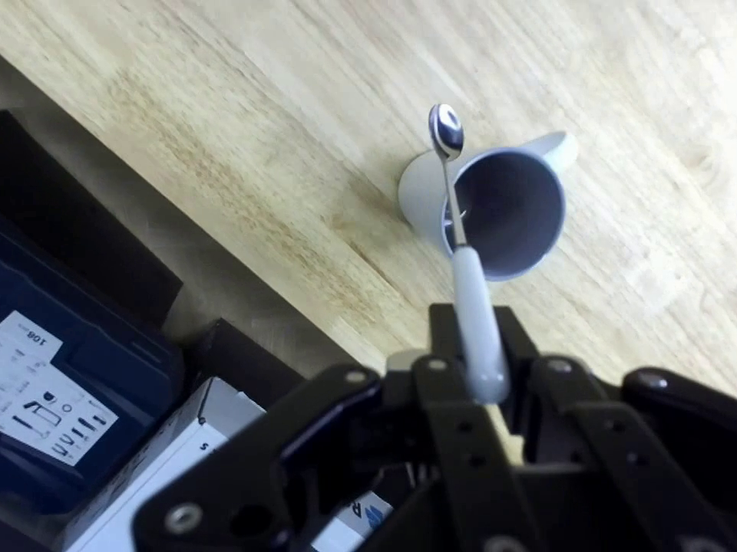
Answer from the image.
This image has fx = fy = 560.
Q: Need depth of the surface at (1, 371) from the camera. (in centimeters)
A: 68.4
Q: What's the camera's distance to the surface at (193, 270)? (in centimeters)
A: 115.5
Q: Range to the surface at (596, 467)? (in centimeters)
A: 9.0
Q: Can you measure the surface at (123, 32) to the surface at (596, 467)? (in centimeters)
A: 43.4
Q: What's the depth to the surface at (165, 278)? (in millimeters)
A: 1076
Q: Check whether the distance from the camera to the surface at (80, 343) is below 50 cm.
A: Nope.
